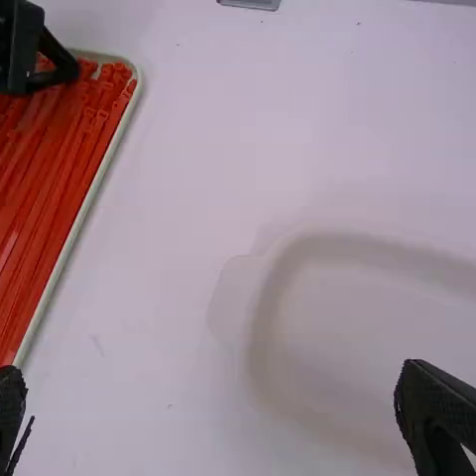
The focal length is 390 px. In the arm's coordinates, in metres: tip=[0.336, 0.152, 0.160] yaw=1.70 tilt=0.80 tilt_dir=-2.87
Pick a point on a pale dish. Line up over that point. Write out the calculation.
Pale dish: at (289, 251)
Where the gripper would land: (251, 381)
Error right in the picture: about 0.029 m
Error up in the picture: about 0.086 m
Picture right, in the arm's axes = (cos(yaw), sin(yaw)) = (cos(1.70), sin(1.70)) = (-0.129, 0.992)
Picture up, in the arm's axes = (-sin(yaw), cos(yaw)) = (-0.992, -0.129)
Move = error right * picture right + error up * picture up = 0.029 * (-0.129, 0.992) + 0.086 * (-0.992, -0.129) = (-0.089, 0.018) m
New position = tip + move = (0.336, 0.152) + (-0.089, 0.018) = (0.247, 0.170) m
Distance to move = sqrt((-0.089)^2 + 0.018^2) = 0.091 m
Lined up before moving (within 0.02 m)? 0.091 >= 0.02, so no
